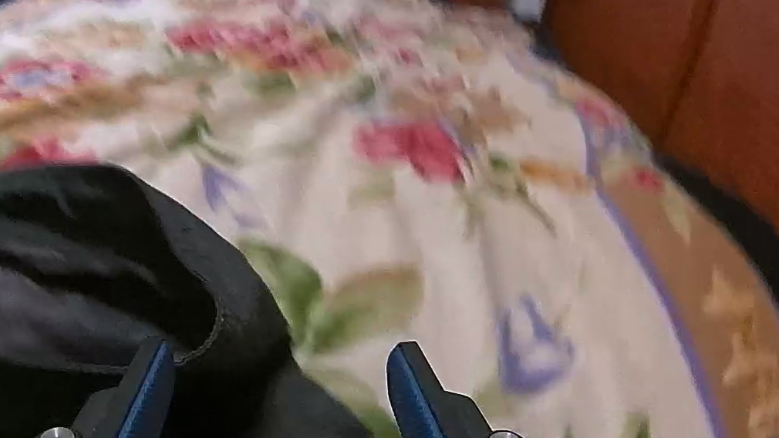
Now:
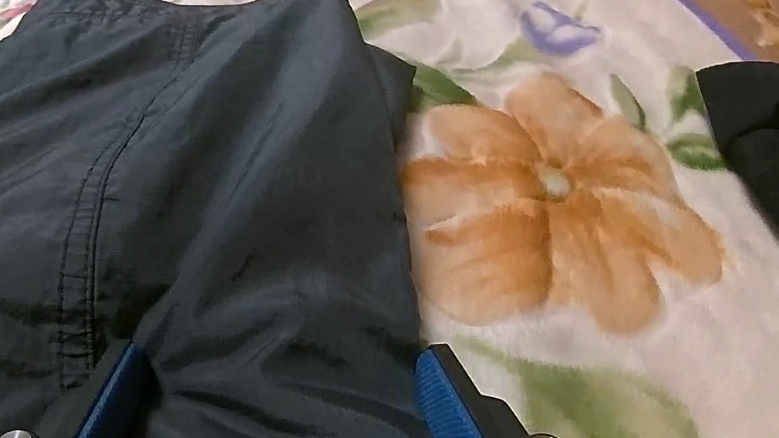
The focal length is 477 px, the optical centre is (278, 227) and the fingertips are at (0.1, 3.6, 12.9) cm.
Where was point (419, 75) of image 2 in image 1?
[375, 432]
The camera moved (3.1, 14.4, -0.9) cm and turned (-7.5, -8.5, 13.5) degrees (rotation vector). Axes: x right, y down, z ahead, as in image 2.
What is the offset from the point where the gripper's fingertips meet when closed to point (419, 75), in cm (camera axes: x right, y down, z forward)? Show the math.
In image 1: (375, 432)
Lens distortion: too large to triangulate
Estimated depth ≈ 24.8 cm
Right of the camera ≈ 7.9 cm
Down from the camera ≈ -8.4 cm
Offset = (right, down, depth) − fingertips = (7.9, -8.4, 24.8) − (0.1, 3.6, 12.9) = (7.8, -12.0, 11.9) cm
Between the fingers? no
